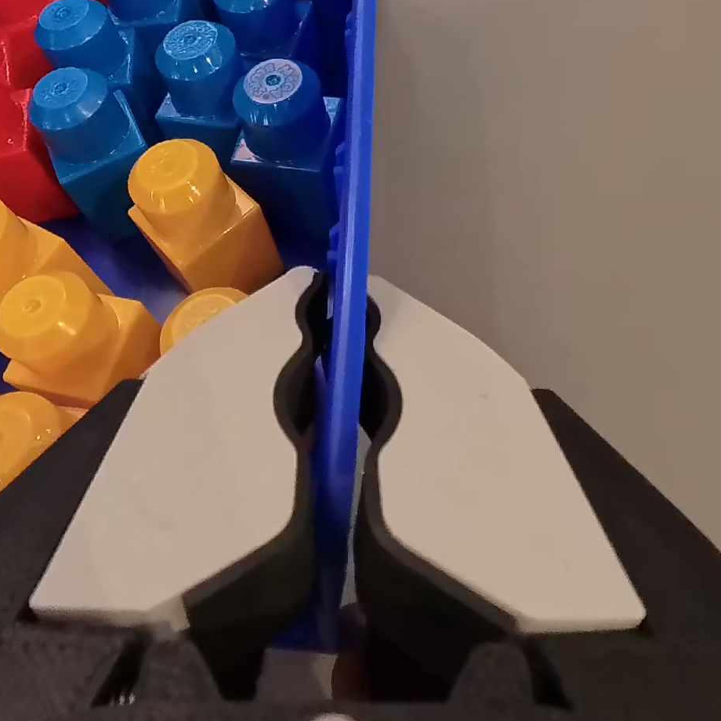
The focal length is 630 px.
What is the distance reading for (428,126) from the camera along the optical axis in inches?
9.74

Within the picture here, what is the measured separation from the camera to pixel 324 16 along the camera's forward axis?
8.77 inches

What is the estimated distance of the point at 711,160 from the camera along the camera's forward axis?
0.229 meters

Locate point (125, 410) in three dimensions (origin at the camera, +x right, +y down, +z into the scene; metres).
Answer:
(-0.034, 0.007, 0.089)

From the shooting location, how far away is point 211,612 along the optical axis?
0.068 metres

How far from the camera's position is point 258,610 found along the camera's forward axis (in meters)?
0.073

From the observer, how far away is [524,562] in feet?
0.238

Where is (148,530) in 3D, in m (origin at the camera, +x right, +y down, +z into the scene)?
(-0.025, 0.019, 0.073)

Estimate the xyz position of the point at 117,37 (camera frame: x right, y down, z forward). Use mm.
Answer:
(-83, -110, 202)

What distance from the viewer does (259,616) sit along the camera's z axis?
7.4 centimetres

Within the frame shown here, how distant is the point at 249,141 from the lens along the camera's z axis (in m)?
0.182

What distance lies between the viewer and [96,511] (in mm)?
75
